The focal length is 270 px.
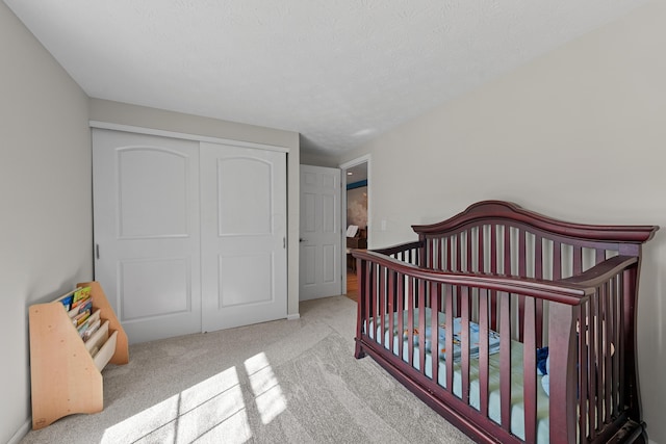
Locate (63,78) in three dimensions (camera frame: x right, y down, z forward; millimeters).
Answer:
(-1832, -978, 1828)

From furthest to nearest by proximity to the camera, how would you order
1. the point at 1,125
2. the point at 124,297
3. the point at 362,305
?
the point at 124,297, the point at 362,305, the point at 1,125

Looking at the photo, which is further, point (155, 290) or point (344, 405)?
point (155, 290)

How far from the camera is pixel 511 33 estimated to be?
1478 mm

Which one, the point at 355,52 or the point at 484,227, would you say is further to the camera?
the point at 484,227

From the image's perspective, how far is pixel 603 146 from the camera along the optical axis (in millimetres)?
1435

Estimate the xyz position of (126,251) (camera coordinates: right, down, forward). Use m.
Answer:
(-1.83, 0.26, 2.38)

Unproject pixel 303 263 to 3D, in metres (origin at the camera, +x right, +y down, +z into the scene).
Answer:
(-0.42, 0.59, 3.80)

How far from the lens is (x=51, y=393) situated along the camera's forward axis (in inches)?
58.6

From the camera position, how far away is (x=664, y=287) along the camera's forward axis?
125 cm

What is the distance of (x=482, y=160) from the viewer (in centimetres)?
205

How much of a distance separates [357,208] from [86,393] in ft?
20.4

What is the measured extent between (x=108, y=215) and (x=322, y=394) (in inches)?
89.3

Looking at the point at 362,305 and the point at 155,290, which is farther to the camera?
the point at 155,290

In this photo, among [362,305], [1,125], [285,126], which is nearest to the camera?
[1,125]

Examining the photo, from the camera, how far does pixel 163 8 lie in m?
1.30

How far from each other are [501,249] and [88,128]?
3358mm

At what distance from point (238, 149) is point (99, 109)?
1.14 metres

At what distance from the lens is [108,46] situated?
5.20ft

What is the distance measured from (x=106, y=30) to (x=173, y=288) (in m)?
2.02

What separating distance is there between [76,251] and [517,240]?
3146 mm

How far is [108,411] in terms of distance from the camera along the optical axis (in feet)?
5.09

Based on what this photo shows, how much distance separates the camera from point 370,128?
116 inches
